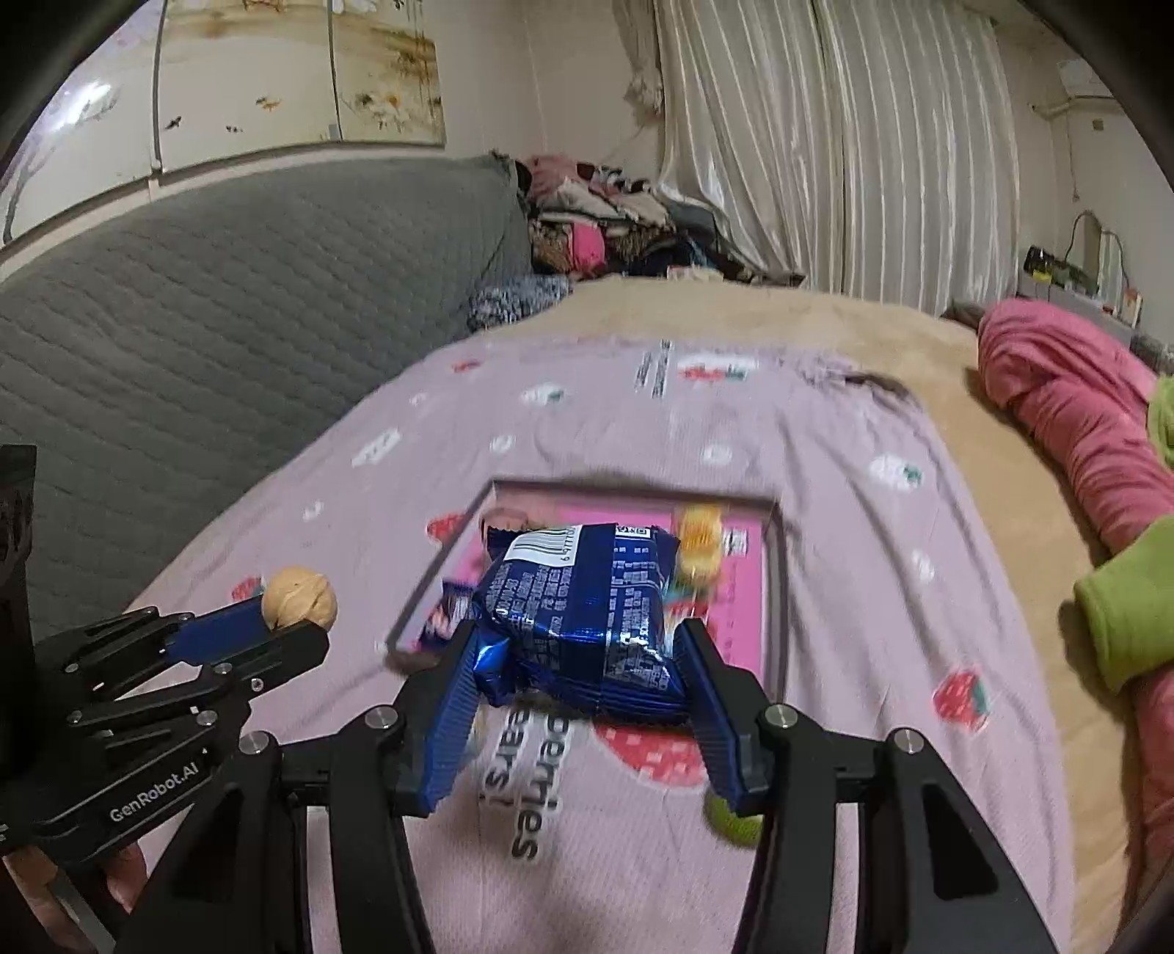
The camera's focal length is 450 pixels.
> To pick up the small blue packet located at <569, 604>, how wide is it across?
roughly 4.8 cm
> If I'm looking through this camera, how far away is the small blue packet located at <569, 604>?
roughly 11.5 cm
